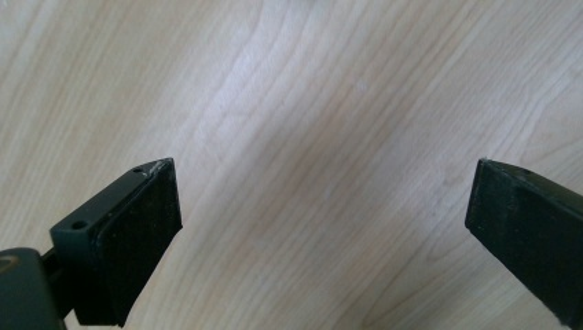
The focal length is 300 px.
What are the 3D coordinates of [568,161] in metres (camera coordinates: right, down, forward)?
(0.117, -0.002, 0.126)

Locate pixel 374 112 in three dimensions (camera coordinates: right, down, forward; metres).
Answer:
(0.036, -0.023, 0.128)

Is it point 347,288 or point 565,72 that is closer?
point 565,72

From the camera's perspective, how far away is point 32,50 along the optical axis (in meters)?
0.136

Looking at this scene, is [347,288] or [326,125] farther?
[347,288]

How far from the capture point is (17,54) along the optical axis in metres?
0.137

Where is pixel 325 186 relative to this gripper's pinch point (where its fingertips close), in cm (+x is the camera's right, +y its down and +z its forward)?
(0.6, 0.8, 2.8)

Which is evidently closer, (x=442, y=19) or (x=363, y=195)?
(x=442, y=19)

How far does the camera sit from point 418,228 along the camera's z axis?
14.0 cm

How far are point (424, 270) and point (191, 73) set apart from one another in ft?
0.470

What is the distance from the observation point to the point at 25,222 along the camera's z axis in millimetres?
162

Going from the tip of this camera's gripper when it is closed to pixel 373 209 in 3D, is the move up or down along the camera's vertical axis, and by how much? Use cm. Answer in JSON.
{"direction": "down", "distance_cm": 1.9}

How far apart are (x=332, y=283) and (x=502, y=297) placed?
8.3cm

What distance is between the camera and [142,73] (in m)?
0.134

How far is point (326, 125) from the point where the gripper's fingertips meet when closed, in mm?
29

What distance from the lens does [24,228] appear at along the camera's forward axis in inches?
6.42

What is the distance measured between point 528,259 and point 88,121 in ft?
0.579

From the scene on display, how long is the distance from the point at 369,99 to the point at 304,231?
6.9 centimetres

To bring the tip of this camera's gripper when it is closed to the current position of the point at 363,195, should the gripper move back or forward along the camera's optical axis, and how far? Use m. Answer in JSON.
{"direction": "forward", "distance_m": 0.027}

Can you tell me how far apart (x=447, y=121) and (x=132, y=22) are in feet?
0.466

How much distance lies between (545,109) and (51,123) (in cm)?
22.2

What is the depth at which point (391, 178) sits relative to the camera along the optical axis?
0.135 meters

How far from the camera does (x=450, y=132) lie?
127 millimetres

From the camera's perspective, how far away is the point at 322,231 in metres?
0.146

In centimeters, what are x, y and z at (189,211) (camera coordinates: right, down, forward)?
(-5.2, 2.3, 15.0)
